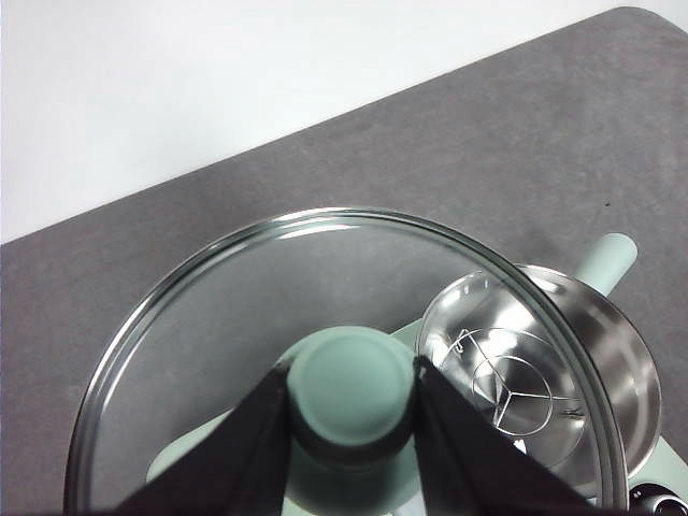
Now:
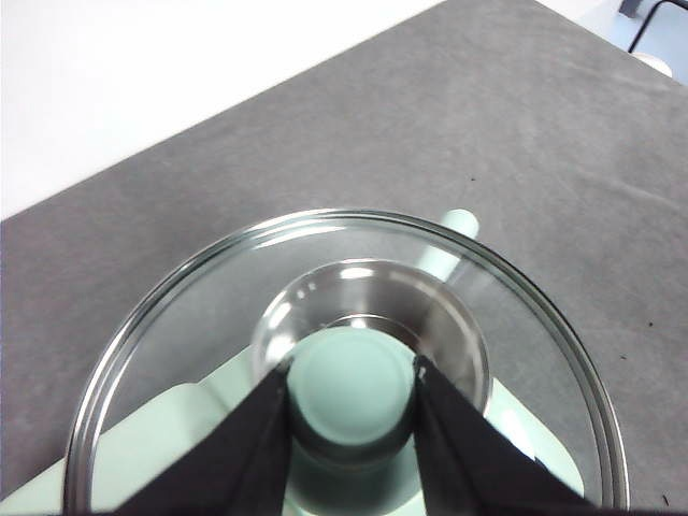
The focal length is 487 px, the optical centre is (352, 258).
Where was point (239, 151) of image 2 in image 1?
[372, 147]
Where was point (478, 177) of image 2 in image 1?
[614, 203]
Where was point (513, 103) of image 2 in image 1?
[652, 132]
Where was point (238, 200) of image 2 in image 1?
[369, 195]
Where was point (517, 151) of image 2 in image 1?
[656, 181]
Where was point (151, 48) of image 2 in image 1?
[313, 41]
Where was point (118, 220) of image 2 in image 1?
[257, 201]
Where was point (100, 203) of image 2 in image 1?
[241, 182]
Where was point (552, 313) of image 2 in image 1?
moved
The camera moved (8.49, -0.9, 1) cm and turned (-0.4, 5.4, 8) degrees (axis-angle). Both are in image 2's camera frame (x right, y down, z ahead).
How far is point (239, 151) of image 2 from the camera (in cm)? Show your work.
Match in image 1: (372, 147)
Lens distortion: small
Corrected for the turn = (372, 147) rotated by (0.4, -5.4, -8) degrees = (310, 145)
Parallax in x = 310 - 239 = 71 px
Pixels from centre = 310 - 352 = -42 px
Depth = (focal length * move right - pixels from centre * move ahead) / parallax = (487 * 8.49 - (-42) * 1) / 71 = (4134.63 - (-42)) / 71 = 4176.63 / 71 = 58.8 cm
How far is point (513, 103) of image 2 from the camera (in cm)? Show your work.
Match in image 1: (652, 132)
Lens distortion: small
Corrected for the turn = (652, 132) rotated by (0.4, -5.4, -8) degrees = (573, 99)
Parallax in x = 573 - 513 = 60 px
Pixels from centre = 573 - 352 = 221 px
Depth = (focal length * move right - pixels from centre * move ahead) / parallax = (487 * 8.49 - 221 * 1) / 60 = (4134.63 - 221) / 60 = 3913.63 / 60 = 65.2 cm
